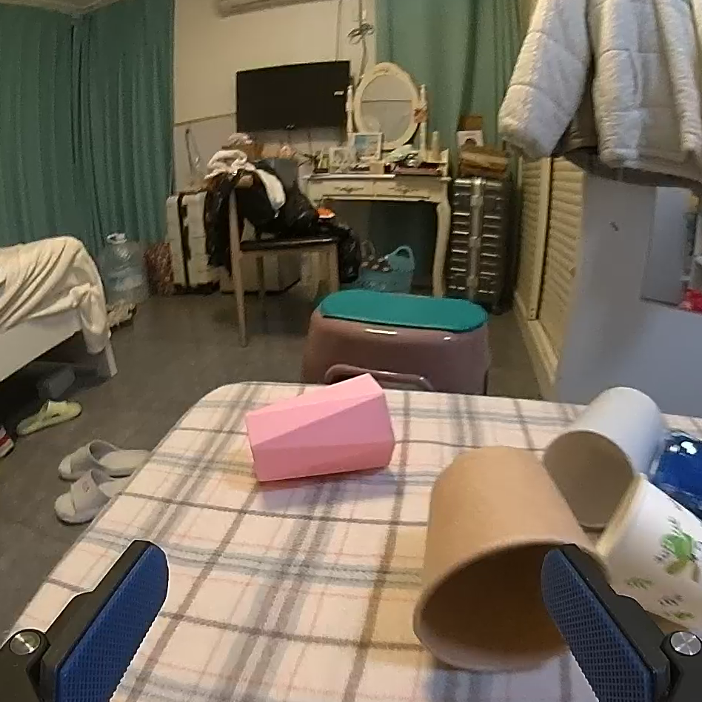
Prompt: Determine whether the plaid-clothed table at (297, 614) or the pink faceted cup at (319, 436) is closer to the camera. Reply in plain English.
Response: Between the plaid-clothed table at (297, 614) and the pink faceted cup at (319, 436), the one more in the foreground is the plaid-clothed table.

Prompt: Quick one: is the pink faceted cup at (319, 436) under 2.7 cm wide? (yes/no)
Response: No.

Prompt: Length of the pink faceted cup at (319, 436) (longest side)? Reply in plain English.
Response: The actual length of the pink faceted cup at (319, 436) is close to 9.7 cm.

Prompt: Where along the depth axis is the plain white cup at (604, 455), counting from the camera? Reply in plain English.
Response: The distance between the lens and the plain white cup at (604, 455) is 25.2 cm.

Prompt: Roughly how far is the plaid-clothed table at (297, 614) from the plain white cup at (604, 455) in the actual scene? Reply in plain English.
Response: The actual distance between the plaid-clothed table at (297, 614) and the plain white cup at (604, 455) is close to 20.5 cm.

